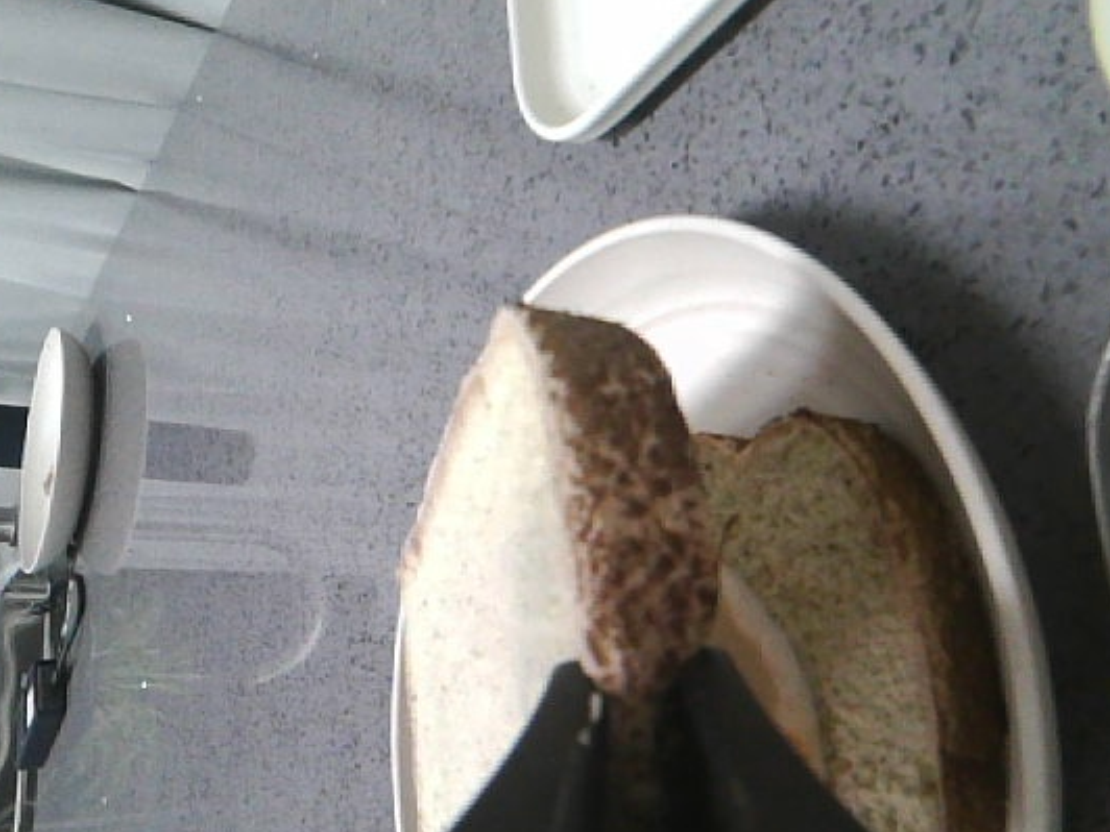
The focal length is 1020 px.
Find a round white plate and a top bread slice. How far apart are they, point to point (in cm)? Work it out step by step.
Round white plate: pixel (61, 466), depth ≈ 84.4 cm
Top bread slice: pixel (839, 534), depth ≈ 16.3 cm
Gap across the image ≈ 49.8 cm
Depth gap = 84.4 - 16.3 = 68.1 cm
Straight-line distance = √(gap across the image² + depth gap²) = √(49.8² + 68.1²) = 84.4 cm
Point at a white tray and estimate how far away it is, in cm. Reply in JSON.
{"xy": [599, 40], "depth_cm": 27.9}
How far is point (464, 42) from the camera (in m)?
0.353
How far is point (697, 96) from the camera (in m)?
0.243
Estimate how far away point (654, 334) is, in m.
0.229
